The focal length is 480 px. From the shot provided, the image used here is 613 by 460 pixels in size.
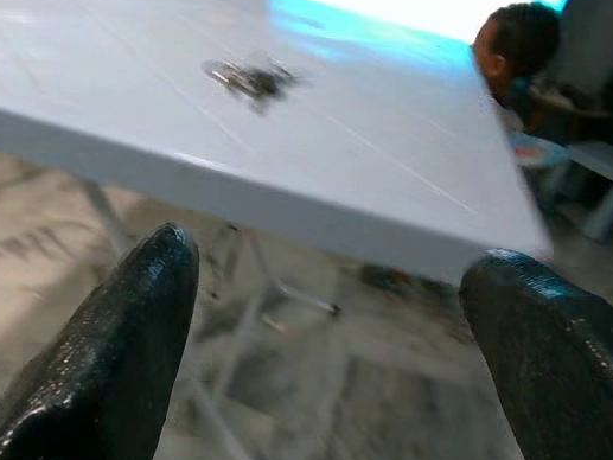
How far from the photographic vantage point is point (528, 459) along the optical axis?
80 mm

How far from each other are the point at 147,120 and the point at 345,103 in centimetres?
18.7

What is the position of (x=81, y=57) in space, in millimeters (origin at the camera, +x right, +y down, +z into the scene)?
(-201, -154, 424)

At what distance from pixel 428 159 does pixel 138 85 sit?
9.69 inches

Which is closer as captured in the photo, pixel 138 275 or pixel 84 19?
pixel 138 275

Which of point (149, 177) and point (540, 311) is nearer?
point (540, 311)

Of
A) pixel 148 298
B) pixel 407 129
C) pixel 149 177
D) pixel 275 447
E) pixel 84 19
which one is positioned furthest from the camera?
pixel 275 447

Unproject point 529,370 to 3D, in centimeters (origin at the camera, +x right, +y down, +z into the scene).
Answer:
(3.7, 2.3, 7.9)

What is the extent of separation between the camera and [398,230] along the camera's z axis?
30.5 cm

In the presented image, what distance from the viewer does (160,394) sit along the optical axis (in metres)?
0.076

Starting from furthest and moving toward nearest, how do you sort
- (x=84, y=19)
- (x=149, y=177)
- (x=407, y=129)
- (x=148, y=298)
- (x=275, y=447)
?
1. (x=275, y=447)
2. (x=84, y=19)
3. (x=407, y=129)
4. (x=149, y=177)
5. (x=148, y=298)

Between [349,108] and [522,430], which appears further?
[349,108]

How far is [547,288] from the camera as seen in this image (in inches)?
3.14

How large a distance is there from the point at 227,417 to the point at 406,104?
2.371 feet

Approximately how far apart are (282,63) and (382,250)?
0.931 ft

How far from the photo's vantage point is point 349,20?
2.553 ft

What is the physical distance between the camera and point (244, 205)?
0.321 metres

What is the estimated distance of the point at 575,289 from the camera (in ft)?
0.259

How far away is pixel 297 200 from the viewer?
0.310 m

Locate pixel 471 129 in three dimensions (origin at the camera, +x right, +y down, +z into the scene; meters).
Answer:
(0.158, -0.096, 0.470)

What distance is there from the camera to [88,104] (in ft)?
1.162

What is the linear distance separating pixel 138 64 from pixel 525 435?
444 mm

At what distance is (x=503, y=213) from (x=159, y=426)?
30.8 cm
